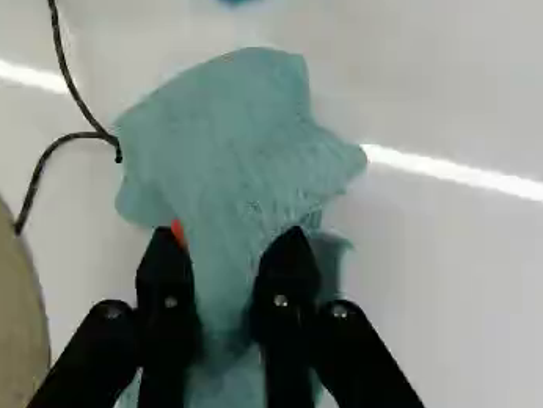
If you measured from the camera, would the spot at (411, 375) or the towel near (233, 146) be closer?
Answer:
towel near (233, 146)
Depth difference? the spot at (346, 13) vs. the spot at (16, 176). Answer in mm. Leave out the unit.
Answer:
57
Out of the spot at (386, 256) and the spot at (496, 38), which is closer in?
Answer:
spot at (386, 256)
